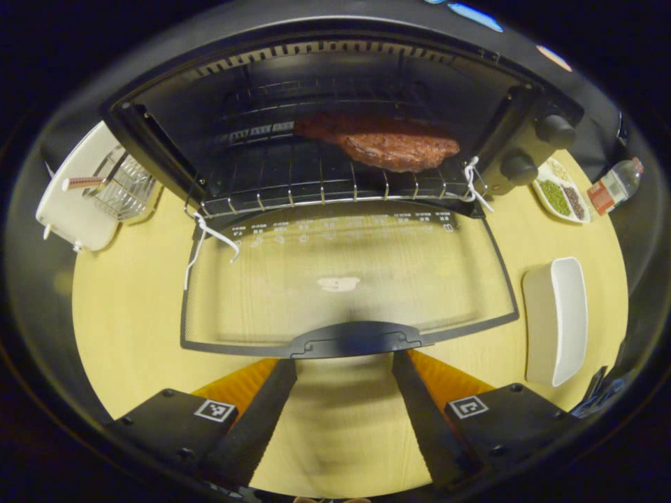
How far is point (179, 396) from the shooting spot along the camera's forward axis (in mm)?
60

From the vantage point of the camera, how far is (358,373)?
15.5 cm

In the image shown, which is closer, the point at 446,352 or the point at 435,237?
the point at 446,352

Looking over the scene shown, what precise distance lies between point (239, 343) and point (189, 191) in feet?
0.487

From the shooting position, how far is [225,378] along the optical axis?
0.310 ft

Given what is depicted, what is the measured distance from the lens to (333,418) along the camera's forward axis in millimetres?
138

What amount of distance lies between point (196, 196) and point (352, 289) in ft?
0.527

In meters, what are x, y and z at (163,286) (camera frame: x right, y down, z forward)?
(-0.192, 0.042, 0.193)

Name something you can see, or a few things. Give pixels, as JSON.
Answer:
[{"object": "food", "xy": [384, 139]}, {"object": "door handle", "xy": [356, 337]}, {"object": "electric oven", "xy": [338, 77]}]

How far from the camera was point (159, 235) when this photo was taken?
219mm

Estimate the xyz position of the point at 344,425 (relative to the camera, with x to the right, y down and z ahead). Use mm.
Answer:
(7, 167, 135)

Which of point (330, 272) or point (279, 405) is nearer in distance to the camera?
point (279, 405)

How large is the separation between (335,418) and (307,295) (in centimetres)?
12.7

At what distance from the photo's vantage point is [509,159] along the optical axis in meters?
0.131

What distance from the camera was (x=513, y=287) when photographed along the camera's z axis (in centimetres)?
17.6

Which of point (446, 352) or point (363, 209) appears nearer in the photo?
point (446, 352)

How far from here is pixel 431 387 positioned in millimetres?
84

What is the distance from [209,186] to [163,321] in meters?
0.167
